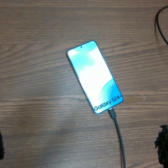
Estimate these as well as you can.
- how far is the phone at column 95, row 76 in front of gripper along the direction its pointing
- Estimated 24 cm.
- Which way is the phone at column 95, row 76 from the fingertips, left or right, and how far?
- I'd say 4 cm right.
